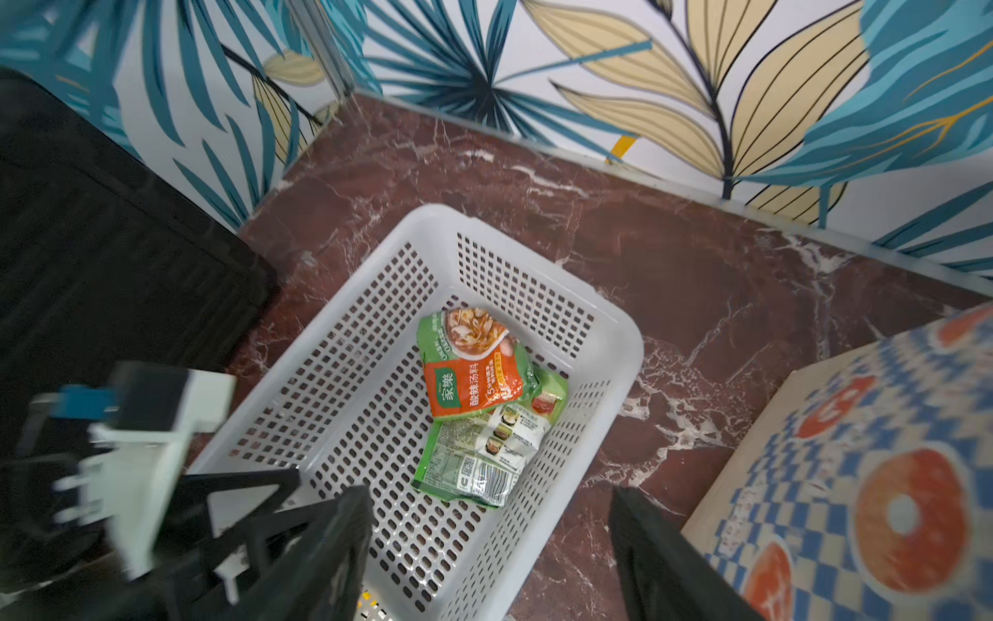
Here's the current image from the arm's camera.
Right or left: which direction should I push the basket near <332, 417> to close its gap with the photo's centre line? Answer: right
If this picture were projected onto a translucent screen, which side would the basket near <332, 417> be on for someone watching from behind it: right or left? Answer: right
